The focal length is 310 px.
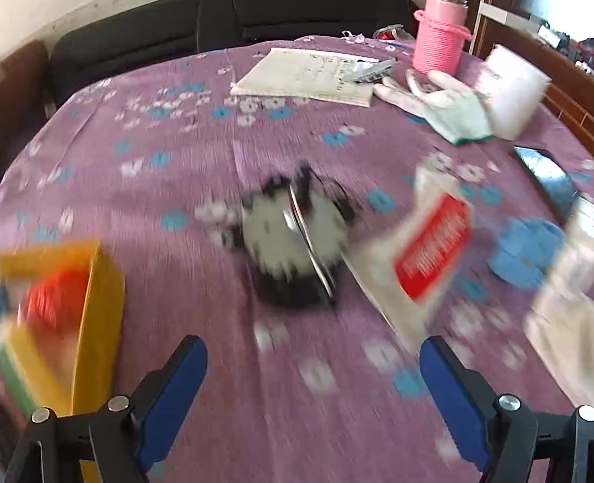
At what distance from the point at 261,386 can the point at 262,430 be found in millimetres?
27

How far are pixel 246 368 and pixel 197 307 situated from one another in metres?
0.053

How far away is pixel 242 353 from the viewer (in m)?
0.172

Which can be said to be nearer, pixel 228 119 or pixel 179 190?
pixel 179 190

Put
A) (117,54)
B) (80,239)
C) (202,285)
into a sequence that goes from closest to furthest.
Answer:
1. (202,285)
2. (80,239)
3. (117,54)

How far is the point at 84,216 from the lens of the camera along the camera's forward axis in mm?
241

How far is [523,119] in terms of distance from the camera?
0.930 feet

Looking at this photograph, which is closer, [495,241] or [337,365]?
[337,365]

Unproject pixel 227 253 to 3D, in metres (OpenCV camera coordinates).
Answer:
(-0.050, 0.009, 0.215)

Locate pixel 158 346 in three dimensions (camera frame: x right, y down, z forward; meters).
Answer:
(-0.090, 0.066, 0.174)

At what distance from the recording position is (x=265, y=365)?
0.550ft

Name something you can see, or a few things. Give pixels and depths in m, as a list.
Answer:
- yellow box (67,319): 0.163 m
- red-and-white pack (420,259): 0.174 m
- pink bottle (440,30): 0.352 m
- open notebook (311,77): 0.399 m

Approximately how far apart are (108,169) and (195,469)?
0.302m

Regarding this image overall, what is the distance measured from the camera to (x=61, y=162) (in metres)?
0.317

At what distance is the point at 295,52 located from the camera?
1.513 feet

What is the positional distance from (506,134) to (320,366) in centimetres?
35.3

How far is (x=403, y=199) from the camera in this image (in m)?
0.247

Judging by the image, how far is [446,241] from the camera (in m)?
0.181
